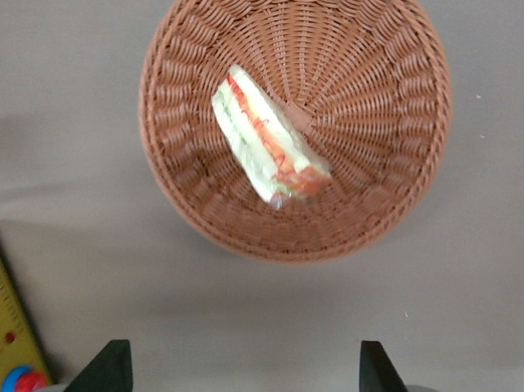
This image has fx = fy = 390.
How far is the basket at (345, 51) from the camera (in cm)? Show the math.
True span ≈ 28.9 cm
Edge pixels: (140, 119), (449, 119)
Span in pixels = 449 - 140 = 309 px
Distance = focal length · true span / span in pixels = 390 · 28.9 / 309 = 36.5 cm
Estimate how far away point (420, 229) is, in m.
0.461
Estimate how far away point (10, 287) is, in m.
0.480
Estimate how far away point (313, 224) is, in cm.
43.7
